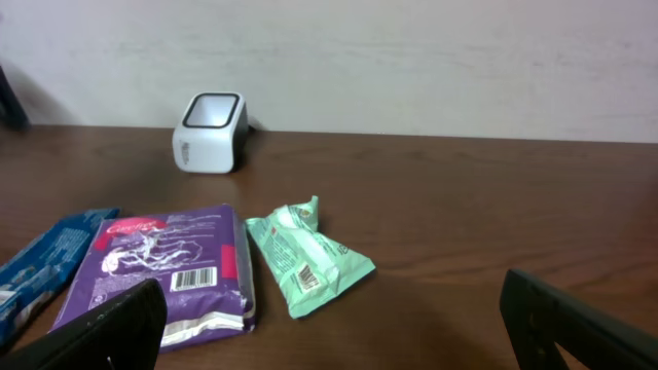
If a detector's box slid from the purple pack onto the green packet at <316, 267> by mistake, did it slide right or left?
Right.
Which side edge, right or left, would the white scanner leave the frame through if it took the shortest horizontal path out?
Left.
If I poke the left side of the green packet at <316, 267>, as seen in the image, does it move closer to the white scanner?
No.
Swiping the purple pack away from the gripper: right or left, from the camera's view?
Left.
